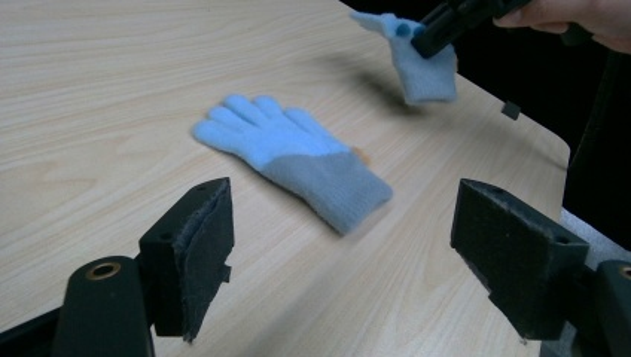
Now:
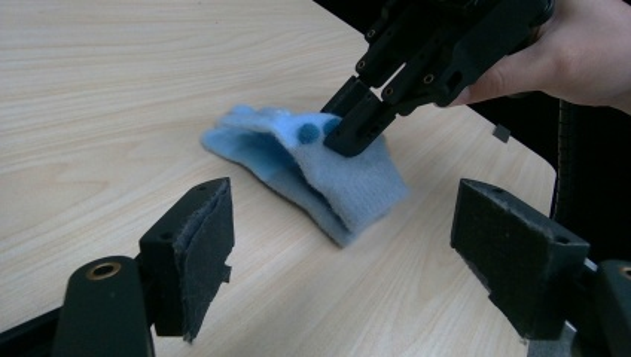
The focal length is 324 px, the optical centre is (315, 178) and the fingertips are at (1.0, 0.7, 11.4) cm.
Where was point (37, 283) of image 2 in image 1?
[24, 285]
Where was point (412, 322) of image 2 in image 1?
[418, 310]
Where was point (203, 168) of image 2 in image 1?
[195, 161]
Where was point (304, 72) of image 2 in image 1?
[300, 56]
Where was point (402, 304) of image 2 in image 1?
[407, 292]
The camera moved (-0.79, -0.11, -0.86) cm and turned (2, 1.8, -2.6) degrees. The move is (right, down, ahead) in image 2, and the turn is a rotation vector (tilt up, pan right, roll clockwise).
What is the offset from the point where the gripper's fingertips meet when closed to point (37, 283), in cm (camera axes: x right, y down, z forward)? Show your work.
Same point in image 1: (24, 285)
Lens distortion: small
With the camera's turn undone = (24, 285) rotated by (-2, -1.8, 2.6) degrees = (-4, 287)
Parallax in x = -4 - 37 = -41 px
Pixels from centre = -4 - 315 = -319 px
Depth = (focal length · move right - pixels from centre · move ahead) / parallax = (324 · (-0.79) - (-319) · (-0.86)) / (-41) = (-255.96 - 274.34) / (-41) = -530.3 / (-41) = 12.9 cm
Right of the camera = (x - centre x) · depth / focal length = (37 - 315) · 12.9 / 324 = -11.1 cm
Down from the camera = (y - centre y) · depth / focal length = (283 - 178) · 12.9 / 324 = 4.2 cm
Offset = (right, down, depth) - fingertips = (-11.1, 4.2, 12.9) - (1.0, 0.7, 11.4) = (-12.1, 3.5, 1.5) cm
Is that point where the fingertips would close? no
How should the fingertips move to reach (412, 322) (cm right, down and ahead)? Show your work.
Same point in image 1: (418, 310)
Lens distortion: small
With the camera's turn undone = (418, 310) rotated by (-2, -1.8, 2.6) degrees = (402, 326)
Parallax in x = 402 - 412 = -10 px
Pixels from centre = 402 - 315 = 87 px
Depth = (focal length · move right - pixels from centre · move ahead) / parallax = (324 · (-0.79) - 87 · (-0.86)) / (-10) = (-255.96 - (-74.82)) / (-10) = -181.14 / (-10) = 18.1 cm
Right of the camera = (x - centre x) · depth / focal length = (412 - 315) · 18.1 / 324 = 5.4 cm
Down from the camera = (y - centre y) · depth / focal length = (322 - 178) · 18.1 / 324 = 8.0 cm
Offset = (right, down, depth) - fingertips = (5.4, 8.0, 18.1) - (1.0, 0.7, 11.4) = (4.4, 7.3, 6.7) cm
Is that point where the fingertips would close? no
